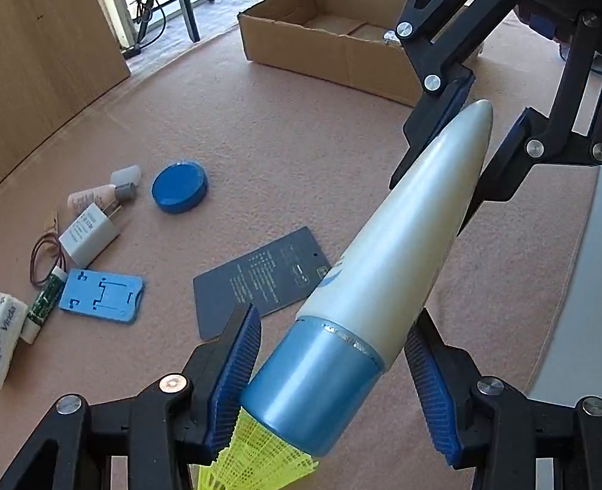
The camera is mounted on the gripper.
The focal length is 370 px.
Input: Where in the image can you see the cardboard box?
Output: [330, 45]
Input: Need to know if point [111, 68] is further from the camera than point [115, 146]. (Y/N)
Output: Y
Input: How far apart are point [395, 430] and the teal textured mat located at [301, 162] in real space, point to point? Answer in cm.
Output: I can't see the teal textured mat here.
Input: how far away is the yellow shuttlecock from the camera in this shot
Answer in cm.
Output: Roughly 15.4 centimetres.
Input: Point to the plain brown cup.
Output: The camera can't see the plain brown cup from here.
